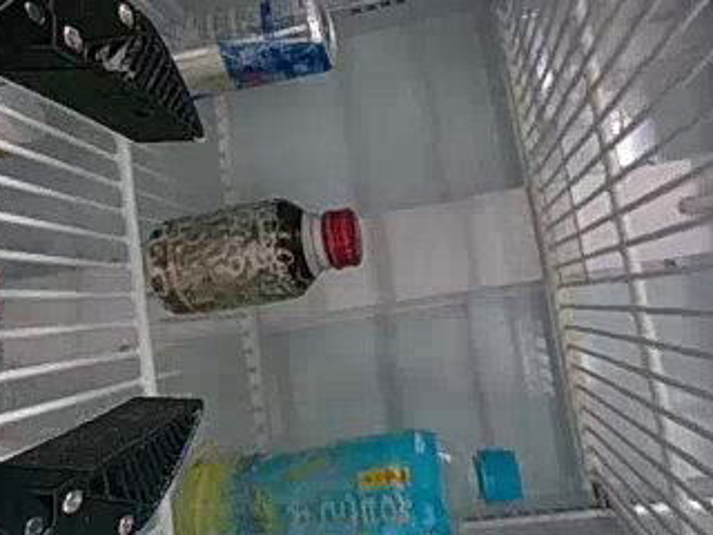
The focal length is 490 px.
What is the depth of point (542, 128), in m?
0.393
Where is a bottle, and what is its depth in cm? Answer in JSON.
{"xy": [232, 259], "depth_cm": 28.7}
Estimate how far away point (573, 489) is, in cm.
41.1
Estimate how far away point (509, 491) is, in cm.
28.0
